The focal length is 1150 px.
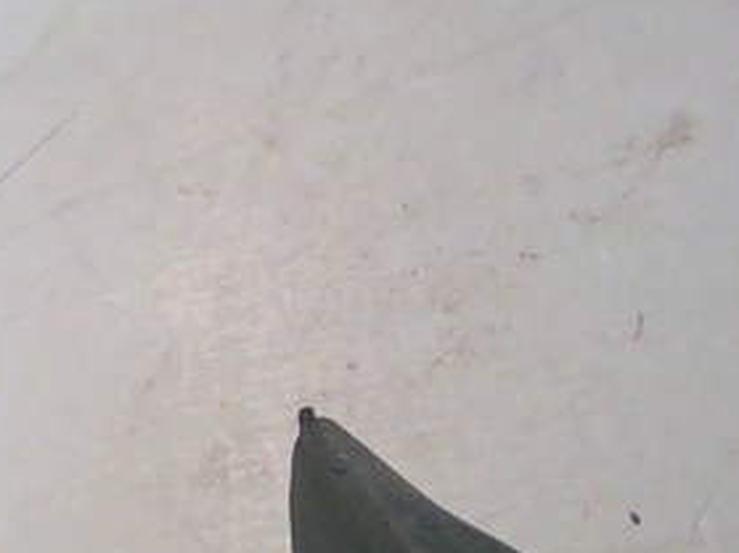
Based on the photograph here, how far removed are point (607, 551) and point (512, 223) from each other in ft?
0.321

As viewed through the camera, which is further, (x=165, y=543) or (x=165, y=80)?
(x=165, y=80)

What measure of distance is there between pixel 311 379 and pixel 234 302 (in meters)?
0.039

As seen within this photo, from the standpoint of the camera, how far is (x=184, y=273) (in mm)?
395

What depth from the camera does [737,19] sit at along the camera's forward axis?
34.8 cm

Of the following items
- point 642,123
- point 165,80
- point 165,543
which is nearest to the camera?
point 642,123

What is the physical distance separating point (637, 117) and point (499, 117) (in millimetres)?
39

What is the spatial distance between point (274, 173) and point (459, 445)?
11.1cm

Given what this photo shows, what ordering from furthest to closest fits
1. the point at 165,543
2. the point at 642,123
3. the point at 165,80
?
the point at 165,80 → the point at 165,543 → the point at 642,123

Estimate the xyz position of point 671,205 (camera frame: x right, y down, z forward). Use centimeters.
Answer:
(8.1, -2.0, 34.3)

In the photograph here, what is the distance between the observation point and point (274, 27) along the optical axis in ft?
1.324

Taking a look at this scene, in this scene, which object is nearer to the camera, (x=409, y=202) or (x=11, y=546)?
(x=409, y=202)

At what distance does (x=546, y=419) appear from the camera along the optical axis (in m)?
0.343

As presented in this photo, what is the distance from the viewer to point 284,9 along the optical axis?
0.403 meters

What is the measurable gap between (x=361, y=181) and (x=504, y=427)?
91 millimetres

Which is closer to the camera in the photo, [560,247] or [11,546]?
[560,247]

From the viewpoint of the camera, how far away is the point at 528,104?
364 millimetres

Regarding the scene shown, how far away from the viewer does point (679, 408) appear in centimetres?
33.1

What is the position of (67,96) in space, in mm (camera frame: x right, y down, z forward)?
(-116, -70, 431)

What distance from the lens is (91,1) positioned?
43.6 cm

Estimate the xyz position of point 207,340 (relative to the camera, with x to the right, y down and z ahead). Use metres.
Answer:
(-0.055, 0.022, 0.386)

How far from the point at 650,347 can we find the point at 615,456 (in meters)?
0.031

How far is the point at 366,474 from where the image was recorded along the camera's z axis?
121 mm
